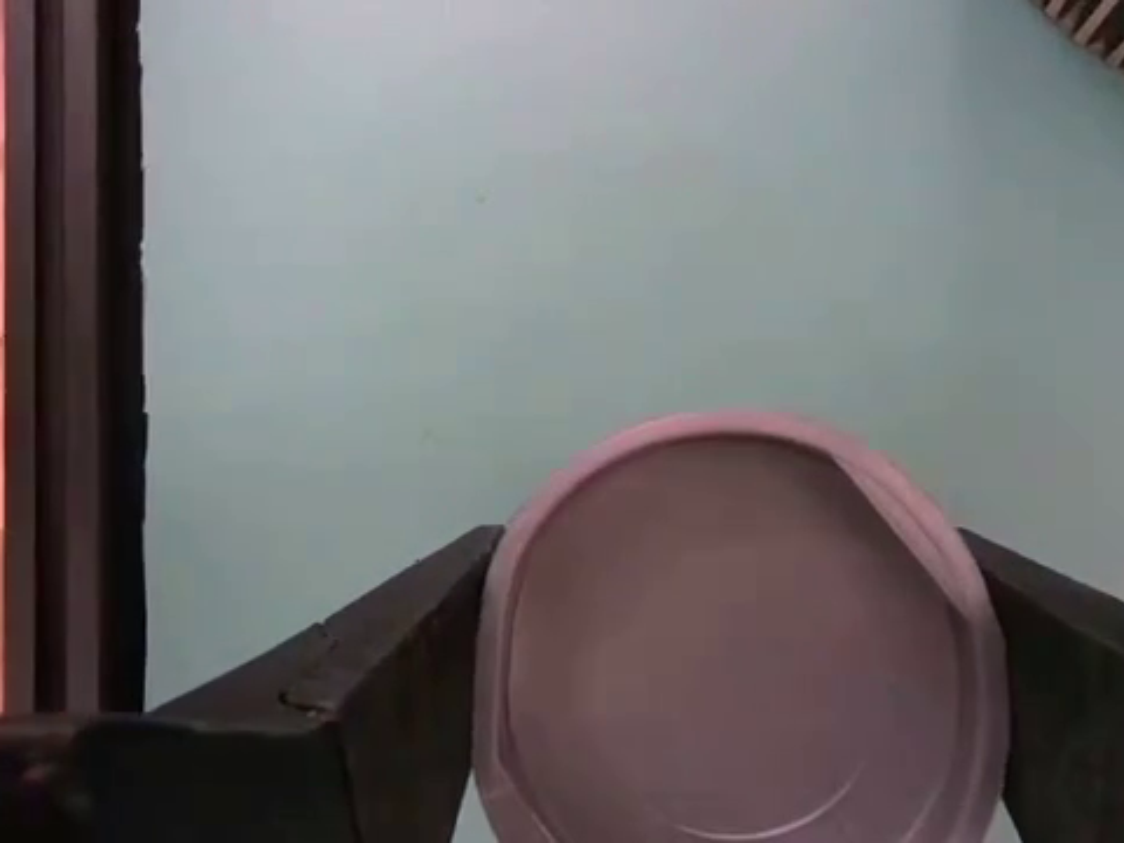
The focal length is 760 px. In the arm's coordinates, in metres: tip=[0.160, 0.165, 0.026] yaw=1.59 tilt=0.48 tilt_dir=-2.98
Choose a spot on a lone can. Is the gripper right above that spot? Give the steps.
Lone can: at (736, 633)
Spot straight below the gripper: (720, 560)
Error right in the picture ≈ 0.002 m
Error up in the picture ≈ -0.007 m
Picture right, in the arm's axes = (cos(yaw), sin(yaw)) = (cos(1.59), sin(1.59)) = (-0.019, 1.000)
Picture up, in the arm's axes = (-sin(yaw), cos(yaw)) = (-1.000, -0.019)
Move = error right × picture right + error up × picture up = 0.002 × (-0.019, 1.000) + (-0.007) × (-1.000, -0.019) = (0.007, 0.002) m
New position = tip + move = (0.160, 0.165) + (0.007, 0.002) = (0.167, 0.167) m
Length of the move = √(0.007² + 0.002²) = 0.007 m
Lined up (within 0.02 m)? 0.007 < 0.02, so yes
